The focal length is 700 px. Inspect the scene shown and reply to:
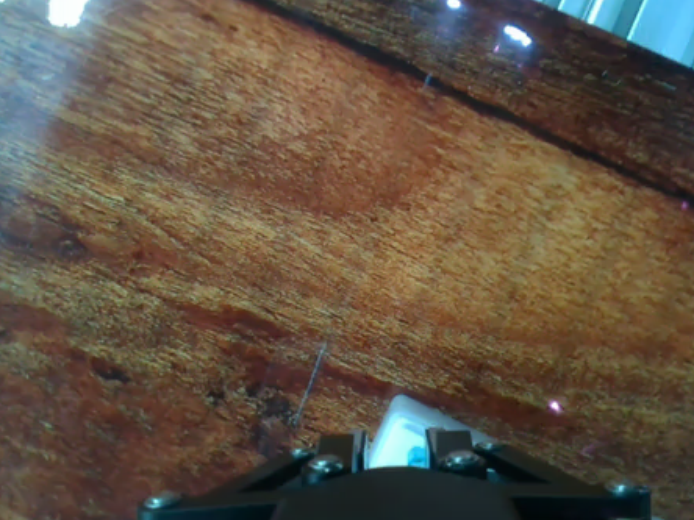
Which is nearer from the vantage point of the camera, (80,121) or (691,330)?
(691,330)

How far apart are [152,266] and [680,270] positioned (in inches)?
11.01

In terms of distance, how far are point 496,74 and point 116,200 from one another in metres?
0.212

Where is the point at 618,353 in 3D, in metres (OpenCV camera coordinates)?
(0.143, 0.050, 0.365)

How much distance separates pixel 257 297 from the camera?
1.245ft

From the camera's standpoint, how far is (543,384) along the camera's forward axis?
1.207 ft

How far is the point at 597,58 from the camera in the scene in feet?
1.197

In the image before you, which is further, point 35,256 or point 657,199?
point 35,256

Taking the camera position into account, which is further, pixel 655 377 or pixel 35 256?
pixel 35 256

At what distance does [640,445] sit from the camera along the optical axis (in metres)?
0.364

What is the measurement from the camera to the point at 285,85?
0.378 metres

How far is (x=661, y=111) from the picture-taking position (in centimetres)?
36.3

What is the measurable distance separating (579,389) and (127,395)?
238 millimetres

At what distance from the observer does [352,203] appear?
375mm

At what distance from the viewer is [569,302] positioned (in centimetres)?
36.7

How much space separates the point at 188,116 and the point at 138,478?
0.631 ft

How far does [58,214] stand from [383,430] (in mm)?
205

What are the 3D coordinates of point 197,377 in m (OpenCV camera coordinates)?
(-0.078, 0.062, 0.382)

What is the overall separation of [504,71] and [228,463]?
253 mm

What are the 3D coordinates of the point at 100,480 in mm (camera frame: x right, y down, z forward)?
(-128, 115, 386)

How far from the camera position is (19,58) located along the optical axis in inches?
15.26
